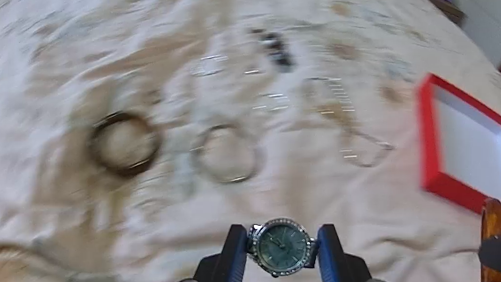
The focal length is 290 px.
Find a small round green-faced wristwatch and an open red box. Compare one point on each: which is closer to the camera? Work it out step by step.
Small round green-faced wristwatch: pixel (282, 247), depth: about 11.0 cm
Open red box: pixel (474, 146), depth: about 39.1 cm
Compare the depths: 11.0 < 39.1
Answer: small round green-faced wristwatch
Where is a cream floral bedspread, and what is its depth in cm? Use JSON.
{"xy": [53, 39], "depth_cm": 31.3}
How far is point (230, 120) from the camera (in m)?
0.315
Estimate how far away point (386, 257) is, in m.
0.251
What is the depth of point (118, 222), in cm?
22.0
